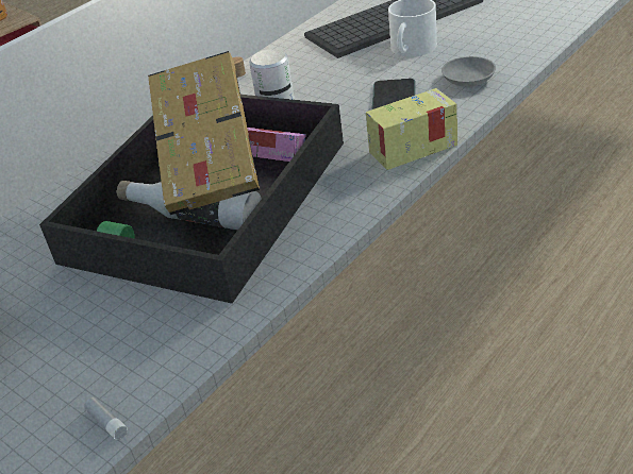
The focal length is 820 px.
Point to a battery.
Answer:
[105, 418]

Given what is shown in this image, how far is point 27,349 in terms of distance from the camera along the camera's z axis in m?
1.070

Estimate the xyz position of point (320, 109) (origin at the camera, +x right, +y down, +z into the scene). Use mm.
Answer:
(7, -206, 1331)

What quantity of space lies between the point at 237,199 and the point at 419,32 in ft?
1.923

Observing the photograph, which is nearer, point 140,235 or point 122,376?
point 122,376

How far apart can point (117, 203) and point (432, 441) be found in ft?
2.728

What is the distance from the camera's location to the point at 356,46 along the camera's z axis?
1619 millimetres

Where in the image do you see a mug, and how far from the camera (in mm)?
(413, 29), 1544 mm

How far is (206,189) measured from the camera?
1158mm

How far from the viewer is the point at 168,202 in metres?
1.160

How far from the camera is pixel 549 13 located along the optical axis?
5.418ft

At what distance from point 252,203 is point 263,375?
0.801 meters

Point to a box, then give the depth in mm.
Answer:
(412, 129), 1266 mm

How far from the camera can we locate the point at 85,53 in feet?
5.756

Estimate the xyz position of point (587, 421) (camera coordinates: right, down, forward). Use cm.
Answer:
(54.9, 37.4, 170.1)

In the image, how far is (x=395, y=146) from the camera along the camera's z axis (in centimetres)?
127.1

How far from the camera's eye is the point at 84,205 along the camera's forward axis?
123.0 cm

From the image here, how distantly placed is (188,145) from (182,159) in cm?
2.6

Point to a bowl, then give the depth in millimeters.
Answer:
(468, 70), 1499 millimeters
